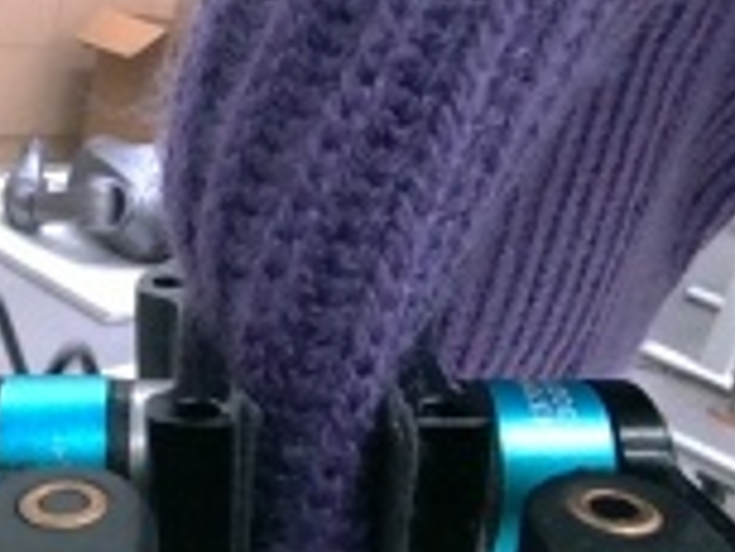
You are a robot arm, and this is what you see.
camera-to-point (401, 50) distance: 3 inches
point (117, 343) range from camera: 88 inches
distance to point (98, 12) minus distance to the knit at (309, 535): 124 inches
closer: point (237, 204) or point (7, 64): point (237, 204)
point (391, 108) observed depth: 3 inches
